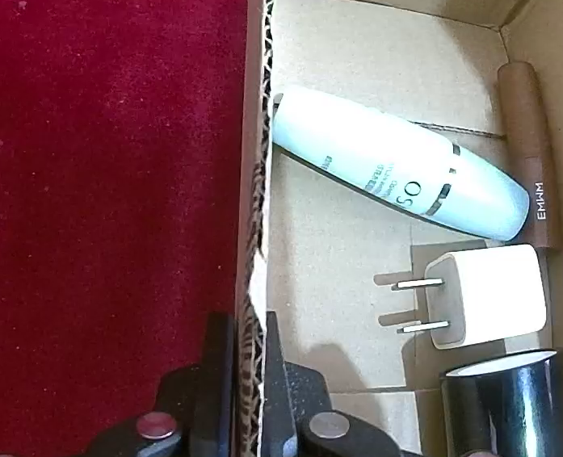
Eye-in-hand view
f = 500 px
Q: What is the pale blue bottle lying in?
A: A cardboard box.
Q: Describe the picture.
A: A gripper straddles the wall of an open cardboard box holding a pale blue bottle, a brown tube, a white plug adapter and a dark glossy cylinder, with deep red fabric beside the box.
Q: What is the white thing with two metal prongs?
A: It is a plug-in power adapter.
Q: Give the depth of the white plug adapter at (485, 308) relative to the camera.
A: 127 millimetres
